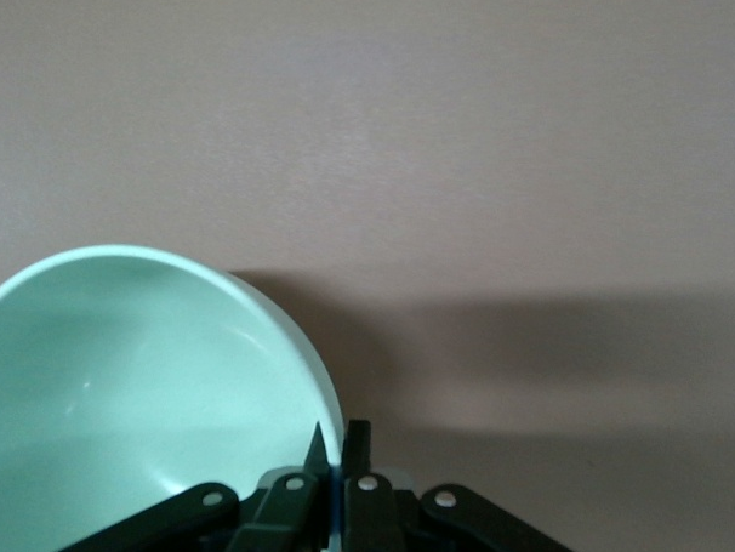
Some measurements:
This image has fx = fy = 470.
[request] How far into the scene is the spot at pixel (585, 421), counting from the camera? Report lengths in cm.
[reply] 17.0 centimeters
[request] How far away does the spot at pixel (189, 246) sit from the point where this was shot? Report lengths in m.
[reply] 0.196 meters
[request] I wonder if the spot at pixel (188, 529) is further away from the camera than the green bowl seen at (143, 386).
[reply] No
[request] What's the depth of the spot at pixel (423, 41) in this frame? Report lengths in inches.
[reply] 6.8 inches
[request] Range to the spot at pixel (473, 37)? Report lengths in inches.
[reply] 6.6 inches
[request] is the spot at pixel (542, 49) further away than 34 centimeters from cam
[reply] No
